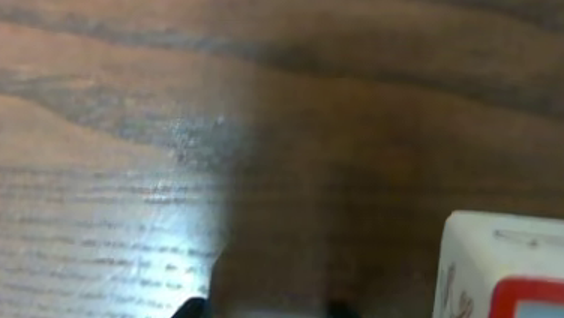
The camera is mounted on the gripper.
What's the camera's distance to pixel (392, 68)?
about 8.9 cm

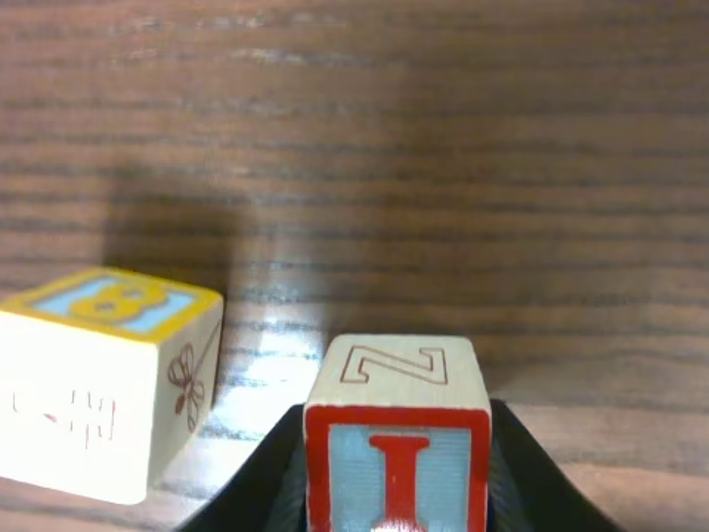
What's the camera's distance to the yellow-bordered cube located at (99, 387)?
about 8.1 cm

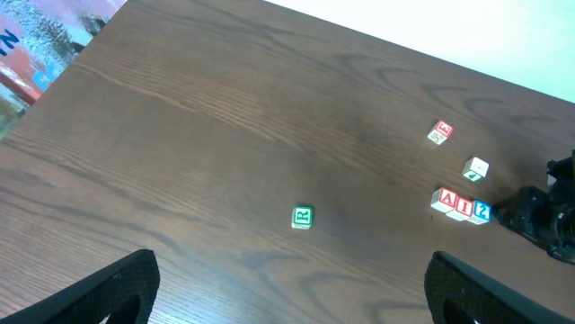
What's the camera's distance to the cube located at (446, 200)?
about 50.3 cm

